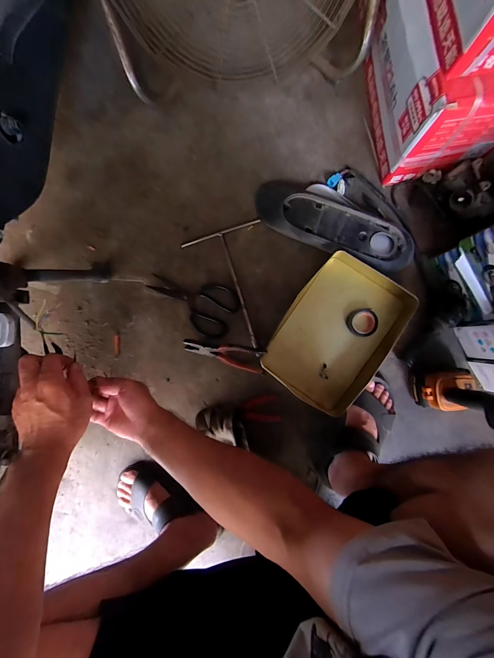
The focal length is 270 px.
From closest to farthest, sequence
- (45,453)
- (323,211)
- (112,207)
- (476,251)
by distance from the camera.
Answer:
(45,453) → (476,251) → (323,211) → (112,207)

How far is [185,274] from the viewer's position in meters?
0.646

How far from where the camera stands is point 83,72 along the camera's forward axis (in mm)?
682

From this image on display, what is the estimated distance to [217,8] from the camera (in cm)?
45.1

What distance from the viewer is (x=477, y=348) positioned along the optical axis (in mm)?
575

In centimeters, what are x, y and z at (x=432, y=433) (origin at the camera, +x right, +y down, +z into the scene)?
(43.5, 24.6, 63.4)

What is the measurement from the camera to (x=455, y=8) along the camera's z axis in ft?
1.302

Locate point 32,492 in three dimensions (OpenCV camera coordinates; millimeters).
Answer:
(-226, 172, 285)

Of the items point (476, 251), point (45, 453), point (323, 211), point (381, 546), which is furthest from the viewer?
point (323, 211)

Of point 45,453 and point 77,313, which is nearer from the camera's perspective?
point 45,453

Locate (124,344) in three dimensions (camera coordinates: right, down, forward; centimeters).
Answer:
(-29.6, 3.8, 65.1)

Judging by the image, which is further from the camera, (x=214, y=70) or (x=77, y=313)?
(x=77, y=313)

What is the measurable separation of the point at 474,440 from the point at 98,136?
1126 mm

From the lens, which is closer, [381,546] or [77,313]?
[381,546]

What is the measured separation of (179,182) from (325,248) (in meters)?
0.383

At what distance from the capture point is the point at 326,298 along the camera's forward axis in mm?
618

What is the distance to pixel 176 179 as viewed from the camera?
25.82 inches

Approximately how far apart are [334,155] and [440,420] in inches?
26.29

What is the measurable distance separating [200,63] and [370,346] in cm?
67.9

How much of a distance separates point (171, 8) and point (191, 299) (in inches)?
19.80

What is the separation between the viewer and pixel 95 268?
0.618 m

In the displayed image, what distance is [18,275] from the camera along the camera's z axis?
0.475 m

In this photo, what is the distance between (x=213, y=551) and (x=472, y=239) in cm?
85.2
